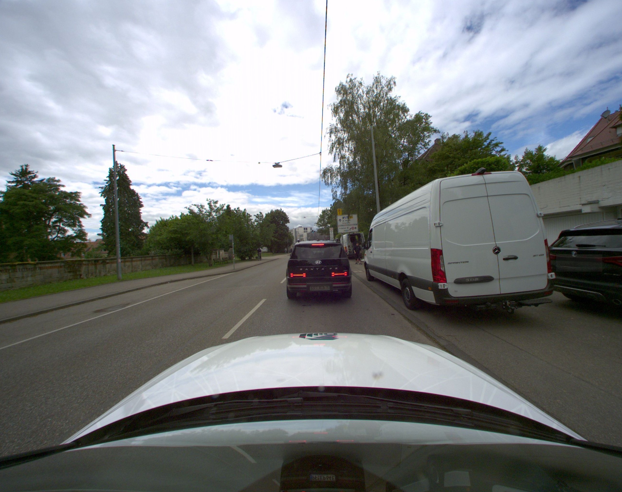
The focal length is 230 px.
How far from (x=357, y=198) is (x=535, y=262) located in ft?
56.9

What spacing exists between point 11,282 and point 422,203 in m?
18.7

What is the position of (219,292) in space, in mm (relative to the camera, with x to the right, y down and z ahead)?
(-3371, 1687, 8725)

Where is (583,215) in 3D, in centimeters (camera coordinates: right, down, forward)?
(1007, -111, 840)

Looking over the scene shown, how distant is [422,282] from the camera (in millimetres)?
4362

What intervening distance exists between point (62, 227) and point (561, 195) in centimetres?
6464

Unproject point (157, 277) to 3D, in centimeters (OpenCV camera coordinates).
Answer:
(-1004, 204, 1547)

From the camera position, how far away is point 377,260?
7.63m

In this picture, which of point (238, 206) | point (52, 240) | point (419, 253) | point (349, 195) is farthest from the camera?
point (52, 240)

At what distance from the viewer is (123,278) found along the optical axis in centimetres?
1561

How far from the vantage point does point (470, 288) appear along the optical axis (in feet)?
12.7

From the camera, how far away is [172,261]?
86.5ft

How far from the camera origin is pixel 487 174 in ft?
13.0

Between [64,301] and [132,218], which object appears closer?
[64,301]

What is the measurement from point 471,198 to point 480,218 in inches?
14.7

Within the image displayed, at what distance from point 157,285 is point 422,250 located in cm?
1364

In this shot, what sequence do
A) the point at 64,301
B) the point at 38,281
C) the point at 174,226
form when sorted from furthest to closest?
the point at 174,226
the point at 38,281
the point at 64,301

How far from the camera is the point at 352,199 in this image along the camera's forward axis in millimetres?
22203

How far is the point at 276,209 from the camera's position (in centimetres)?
6042

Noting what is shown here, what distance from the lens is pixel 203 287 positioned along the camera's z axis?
10.4 meters

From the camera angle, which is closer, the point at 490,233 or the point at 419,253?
the point at 490,233

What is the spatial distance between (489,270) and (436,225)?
111cm

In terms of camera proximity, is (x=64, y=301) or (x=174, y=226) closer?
(x=64, y=301)
